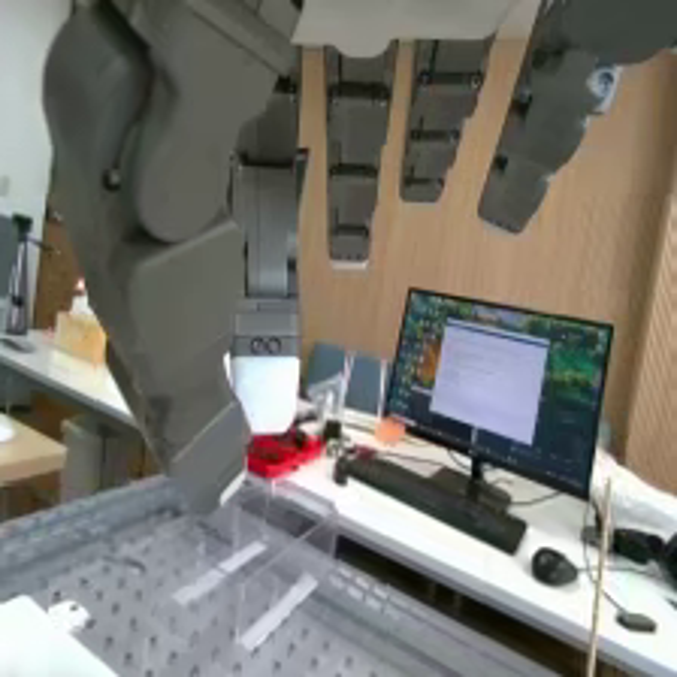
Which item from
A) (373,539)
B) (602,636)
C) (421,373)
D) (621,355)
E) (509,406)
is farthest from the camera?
(621,355)

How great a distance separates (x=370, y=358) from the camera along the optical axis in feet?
9.149

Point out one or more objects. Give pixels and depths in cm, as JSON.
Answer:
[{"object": "monitor", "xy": [497, 385], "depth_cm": 108.6}]

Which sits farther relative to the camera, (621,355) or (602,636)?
(621,355)

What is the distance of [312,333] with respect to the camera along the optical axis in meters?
3.197

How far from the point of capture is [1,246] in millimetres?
1933

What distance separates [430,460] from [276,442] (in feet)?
1.685

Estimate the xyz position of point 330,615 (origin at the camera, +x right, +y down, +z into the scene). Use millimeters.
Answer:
(-13, 226, 444)

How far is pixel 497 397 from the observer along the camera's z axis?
1081mm

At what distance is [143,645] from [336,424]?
3.008ft

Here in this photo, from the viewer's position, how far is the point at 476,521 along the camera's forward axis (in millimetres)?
901

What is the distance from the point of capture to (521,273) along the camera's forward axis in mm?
2656

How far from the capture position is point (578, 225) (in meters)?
2.543

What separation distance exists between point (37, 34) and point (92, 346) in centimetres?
354.1

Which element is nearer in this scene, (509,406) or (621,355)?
(509,406)

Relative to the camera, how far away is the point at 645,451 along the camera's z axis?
218.8 cm

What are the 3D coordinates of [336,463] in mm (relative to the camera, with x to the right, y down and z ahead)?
(-14, 232, 1005)

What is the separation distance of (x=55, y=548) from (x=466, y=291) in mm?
2633
